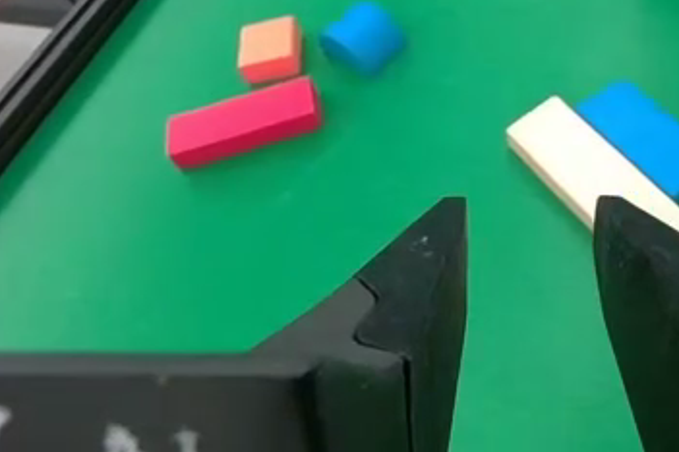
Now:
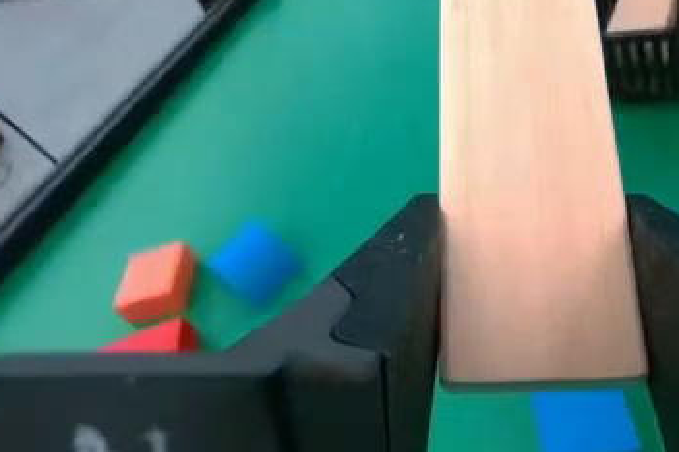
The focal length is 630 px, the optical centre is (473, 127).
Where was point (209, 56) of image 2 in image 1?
out of view
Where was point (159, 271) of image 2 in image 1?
[277, 38]
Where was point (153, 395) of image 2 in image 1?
on the gripper
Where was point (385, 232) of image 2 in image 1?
on the gripper
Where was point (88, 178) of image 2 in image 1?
out of view
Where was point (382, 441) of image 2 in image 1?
on the gripper
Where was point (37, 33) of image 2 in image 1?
out of view
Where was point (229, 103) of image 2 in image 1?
out of view
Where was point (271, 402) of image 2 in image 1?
on the gripper
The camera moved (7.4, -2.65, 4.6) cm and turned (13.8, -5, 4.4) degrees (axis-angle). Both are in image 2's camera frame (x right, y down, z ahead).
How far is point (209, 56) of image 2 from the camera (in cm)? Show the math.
Same point in image 1: out of view, so can't triangulate
Estimated depth ≈ 49.0 cm
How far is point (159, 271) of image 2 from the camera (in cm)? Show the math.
Same point in image 1: (277, 38)
Lens distortion: small
Corrected for the turn = (277, 38) rotated by (-13.8, 5, -4.4) degrees = (336, 204)
Shift in x = 336 - 159 = 177 px
Pixels from centre = 336 - 473 = -137 px
Depth = (focal length × move right - pixels from centre × move ahead) / shift = (630 × 7.4 - (-137) × 4.6) / 177 = (4662 - (-630.2)) / 177 = 5292.2 / 177 = 29.9 cm
